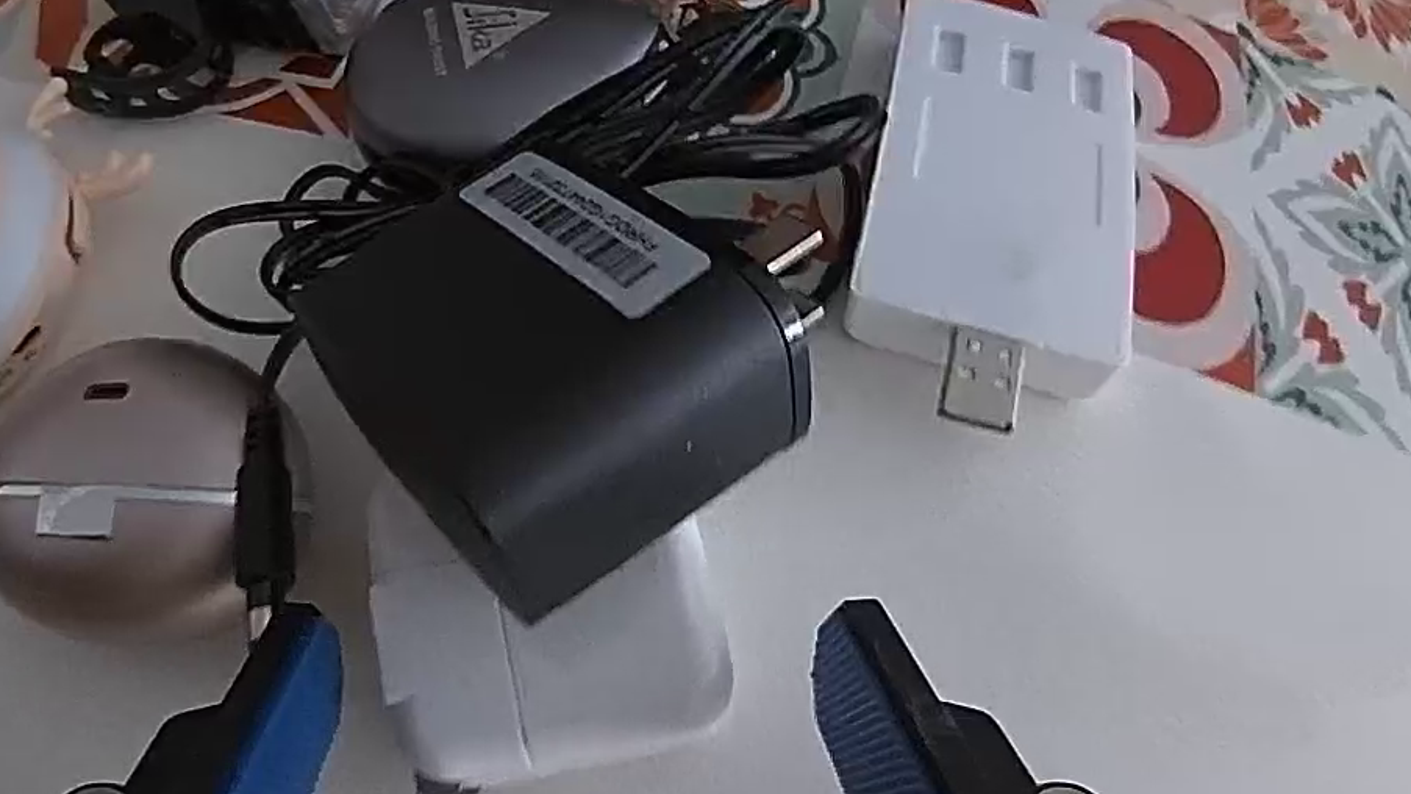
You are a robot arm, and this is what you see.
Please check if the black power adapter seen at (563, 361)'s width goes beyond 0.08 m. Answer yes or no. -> no
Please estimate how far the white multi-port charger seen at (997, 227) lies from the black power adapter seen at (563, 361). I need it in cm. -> approx. 8.8 cm
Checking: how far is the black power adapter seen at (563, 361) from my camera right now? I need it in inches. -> approx. 4.0 in
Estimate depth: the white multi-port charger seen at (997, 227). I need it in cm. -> approx. 14.8 cm
